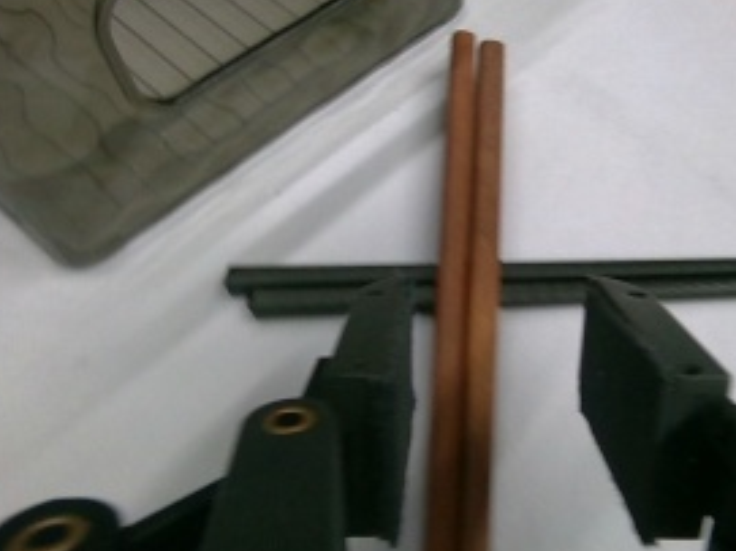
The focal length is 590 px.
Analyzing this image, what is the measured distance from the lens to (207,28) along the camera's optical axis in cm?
19.8

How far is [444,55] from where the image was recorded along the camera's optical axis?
0.192 m

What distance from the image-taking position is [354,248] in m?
0.160

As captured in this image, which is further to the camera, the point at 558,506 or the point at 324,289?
the point at 324,289

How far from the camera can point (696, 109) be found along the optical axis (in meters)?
0.177

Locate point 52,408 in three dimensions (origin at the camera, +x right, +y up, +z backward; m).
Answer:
(-0.071, -0.030, -0.144)

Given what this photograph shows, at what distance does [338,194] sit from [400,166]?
0.020 meters

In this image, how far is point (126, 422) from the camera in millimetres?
141

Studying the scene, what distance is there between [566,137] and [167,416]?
134 mm

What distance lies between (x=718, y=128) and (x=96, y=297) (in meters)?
0.186

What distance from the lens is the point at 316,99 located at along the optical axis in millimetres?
177

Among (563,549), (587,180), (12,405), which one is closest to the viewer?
(563,549)

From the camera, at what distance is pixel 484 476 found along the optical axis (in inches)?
4.88

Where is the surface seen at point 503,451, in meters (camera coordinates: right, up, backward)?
(0.031, -0.041, -0.132)

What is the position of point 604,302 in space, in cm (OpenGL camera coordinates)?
(3.6, -0.4, -8.6)

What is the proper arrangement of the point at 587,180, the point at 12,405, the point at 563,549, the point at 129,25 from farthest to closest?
the point at 129,25
the point at 587,180
the point at 12,405
the point at 563,549

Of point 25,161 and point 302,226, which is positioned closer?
point 25,161

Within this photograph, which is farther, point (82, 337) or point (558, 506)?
point (82, 337)

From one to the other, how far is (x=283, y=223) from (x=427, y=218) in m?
0.039

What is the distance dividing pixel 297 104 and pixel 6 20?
78 mm

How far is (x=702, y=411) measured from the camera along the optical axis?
0.067 meters

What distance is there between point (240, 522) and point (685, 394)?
0.052m

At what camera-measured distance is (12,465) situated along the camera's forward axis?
0.138 metres
